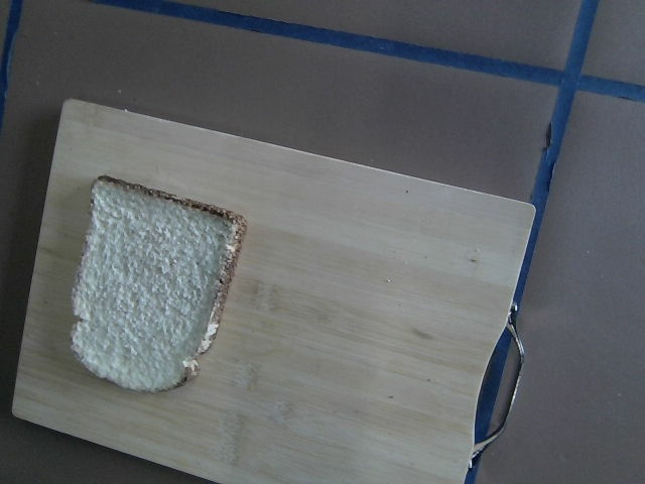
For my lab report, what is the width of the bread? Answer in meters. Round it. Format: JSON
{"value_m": 0.11}
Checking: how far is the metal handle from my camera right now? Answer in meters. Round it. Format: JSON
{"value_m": 0.32}
